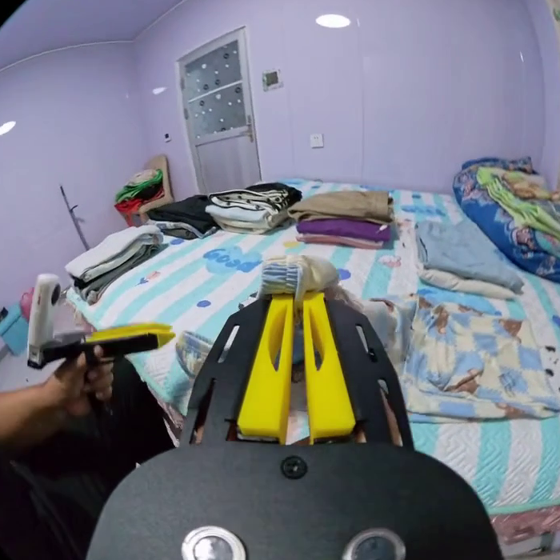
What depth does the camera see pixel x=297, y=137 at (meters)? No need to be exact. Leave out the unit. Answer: 1.49
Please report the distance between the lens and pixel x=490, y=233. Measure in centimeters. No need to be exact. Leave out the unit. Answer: 64
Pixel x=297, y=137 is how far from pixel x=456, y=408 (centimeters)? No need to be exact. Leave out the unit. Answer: 178
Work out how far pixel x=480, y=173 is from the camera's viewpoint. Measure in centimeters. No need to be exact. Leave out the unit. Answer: 85
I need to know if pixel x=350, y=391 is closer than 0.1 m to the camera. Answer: Yes
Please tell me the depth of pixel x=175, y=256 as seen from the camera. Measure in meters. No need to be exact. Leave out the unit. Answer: 0.82
